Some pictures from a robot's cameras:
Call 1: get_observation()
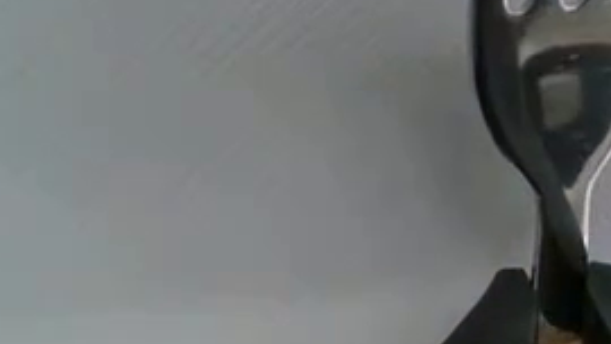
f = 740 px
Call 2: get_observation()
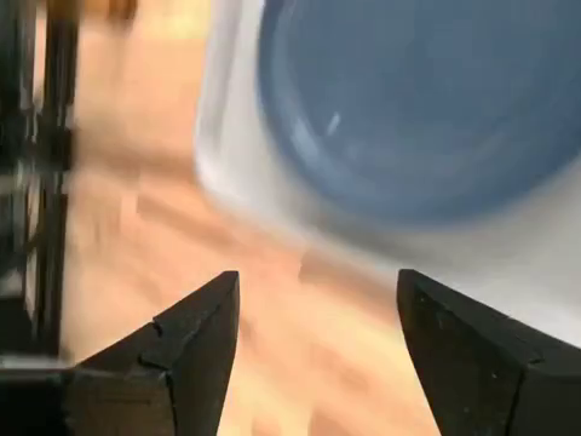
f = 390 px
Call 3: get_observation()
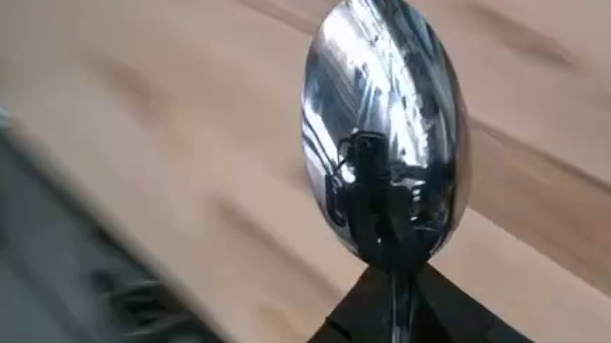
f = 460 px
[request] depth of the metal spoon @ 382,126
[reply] Looks like 96 mm.
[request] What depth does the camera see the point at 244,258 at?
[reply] Somewhere near 326 mm.
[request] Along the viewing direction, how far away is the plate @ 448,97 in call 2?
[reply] The camera is 259 mm from the plate @ 448,97 in call 2.
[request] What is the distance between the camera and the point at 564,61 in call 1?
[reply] I'd estimate 87 mm.
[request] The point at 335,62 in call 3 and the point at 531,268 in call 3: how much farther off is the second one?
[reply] Depth difference is 108 mm.
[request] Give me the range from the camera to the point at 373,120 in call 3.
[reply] Maybe 96 mm.
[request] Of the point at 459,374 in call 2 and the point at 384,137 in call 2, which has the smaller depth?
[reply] The point at 459,374 in call 2 is closer.
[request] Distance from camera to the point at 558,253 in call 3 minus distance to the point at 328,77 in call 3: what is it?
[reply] About 100 mm further away.
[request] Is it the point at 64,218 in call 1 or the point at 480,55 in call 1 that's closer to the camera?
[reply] The point at 480,55 in call 1, by the look of it.
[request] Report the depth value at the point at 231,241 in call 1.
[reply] 115 mm, roughly.
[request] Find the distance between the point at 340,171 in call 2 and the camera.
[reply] Roughly 316 mm.
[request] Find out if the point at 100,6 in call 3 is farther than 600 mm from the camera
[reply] nope
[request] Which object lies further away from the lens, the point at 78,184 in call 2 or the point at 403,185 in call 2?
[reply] The point at 78,184 in call 2 sits farther back.
